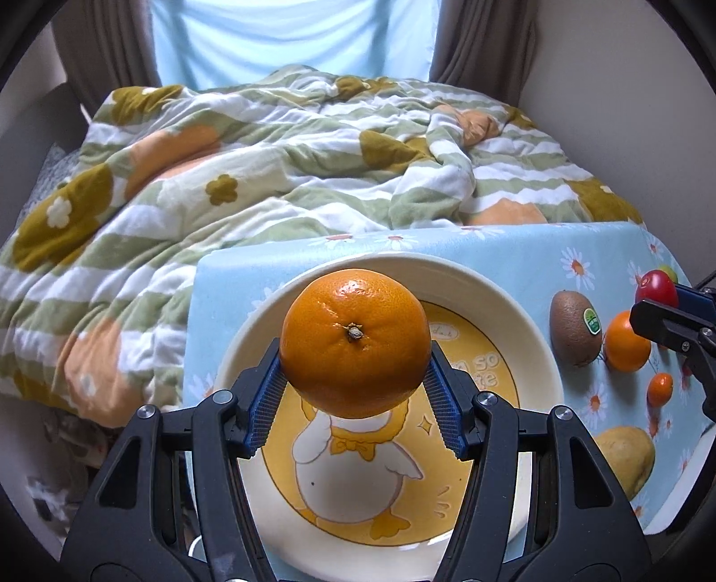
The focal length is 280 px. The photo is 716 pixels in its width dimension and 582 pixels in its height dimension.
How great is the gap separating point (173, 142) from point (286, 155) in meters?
0.282

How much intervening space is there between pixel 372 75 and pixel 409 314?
1405mm

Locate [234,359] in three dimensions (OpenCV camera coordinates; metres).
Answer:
(-0.064, 0.045, 0.129)

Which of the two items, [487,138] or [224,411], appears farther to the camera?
[487,138]

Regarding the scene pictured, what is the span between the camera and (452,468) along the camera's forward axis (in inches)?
4.94

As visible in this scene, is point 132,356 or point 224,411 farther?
point 132,356

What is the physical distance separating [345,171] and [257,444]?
0.548 m

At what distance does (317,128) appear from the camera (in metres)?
0.580

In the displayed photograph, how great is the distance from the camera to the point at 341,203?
0.461 meters

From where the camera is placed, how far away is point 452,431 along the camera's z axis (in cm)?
7.2

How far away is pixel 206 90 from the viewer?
0.806 m

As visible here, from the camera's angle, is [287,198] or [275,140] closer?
[287,198]

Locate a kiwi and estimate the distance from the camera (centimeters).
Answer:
(575,331), 15.0 centimeters

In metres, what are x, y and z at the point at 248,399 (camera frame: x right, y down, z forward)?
(-0.034, 0.039, 0.075)

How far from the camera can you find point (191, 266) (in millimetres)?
413

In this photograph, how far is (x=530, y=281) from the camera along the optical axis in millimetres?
209

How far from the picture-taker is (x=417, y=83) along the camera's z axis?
2.932ft

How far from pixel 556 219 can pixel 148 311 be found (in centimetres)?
80.4
